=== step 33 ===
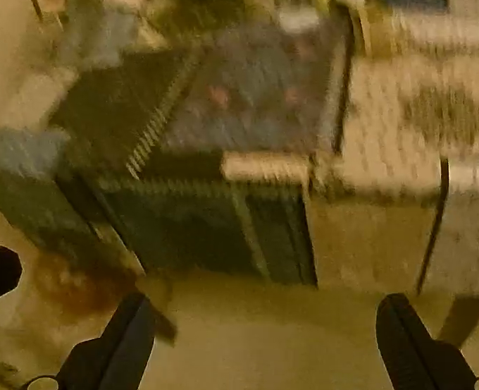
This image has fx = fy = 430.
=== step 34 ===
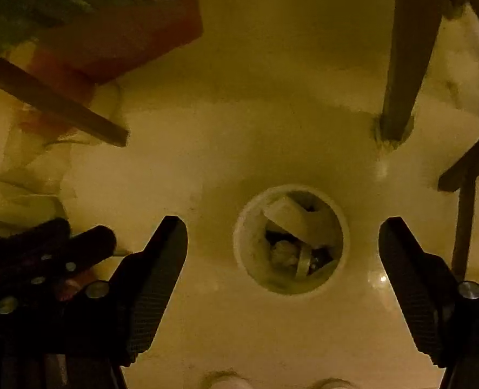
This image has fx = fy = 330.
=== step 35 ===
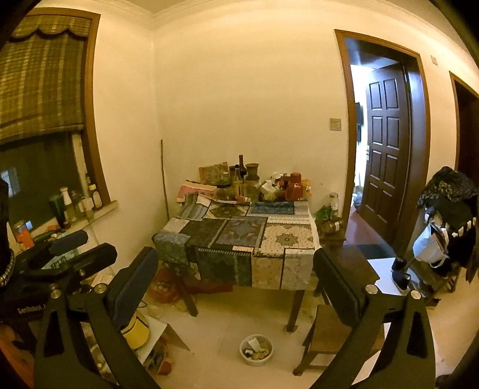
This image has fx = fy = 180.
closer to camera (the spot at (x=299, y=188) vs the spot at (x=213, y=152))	The spot at (x=299, y=188)
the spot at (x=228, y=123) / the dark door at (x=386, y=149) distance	67in
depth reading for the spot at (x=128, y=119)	43in
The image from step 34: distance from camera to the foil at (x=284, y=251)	23in
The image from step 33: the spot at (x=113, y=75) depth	23in
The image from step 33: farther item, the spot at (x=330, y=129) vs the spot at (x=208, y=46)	The spot at (x=208, y=46)
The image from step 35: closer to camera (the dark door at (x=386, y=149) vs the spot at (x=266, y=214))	The spot at (x=266, y=214)
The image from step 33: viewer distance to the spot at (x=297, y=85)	19in
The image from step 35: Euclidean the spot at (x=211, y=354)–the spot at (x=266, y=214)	36in
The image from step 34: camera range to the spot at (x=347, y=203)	24in
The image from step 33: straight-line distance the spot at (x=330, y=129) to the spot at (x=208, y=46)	10in
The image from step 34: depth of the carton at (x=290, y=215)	21in
